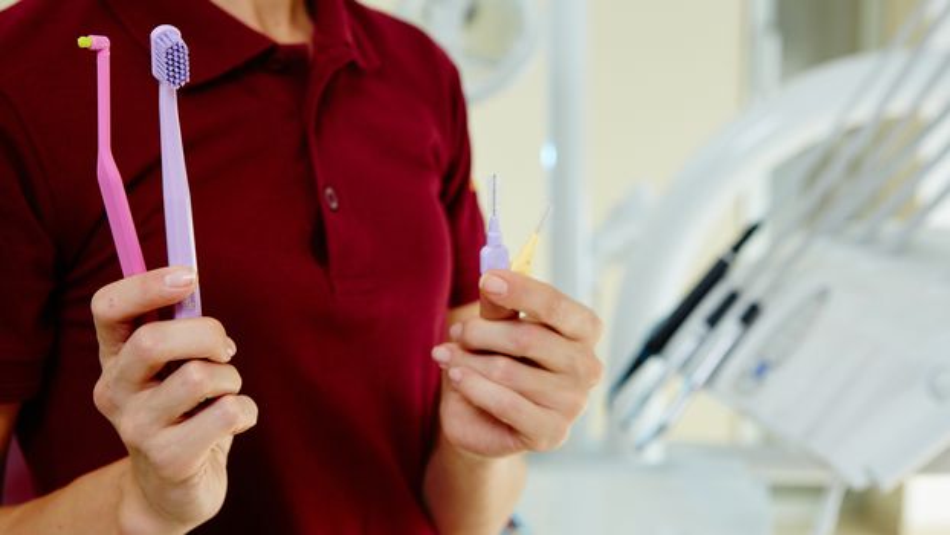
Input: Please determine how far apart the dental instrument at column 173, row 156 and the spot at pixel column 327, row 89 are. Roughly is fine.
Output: 28 centimeters
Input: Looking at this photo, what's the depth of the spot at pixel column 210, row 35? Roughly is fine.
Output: 98 centimeters
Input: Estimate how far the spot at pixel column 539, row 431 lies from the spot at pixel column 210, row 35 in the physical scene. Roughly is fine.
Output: 33 centimeters
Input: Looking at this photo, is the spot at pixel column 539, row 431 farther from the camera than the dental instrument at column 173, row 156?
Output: yes
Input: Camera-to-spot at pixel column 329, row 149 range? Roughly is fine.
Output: 102 centimeters
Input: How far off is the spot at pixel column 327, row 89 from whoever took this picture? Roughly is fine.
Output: 104 centimeters
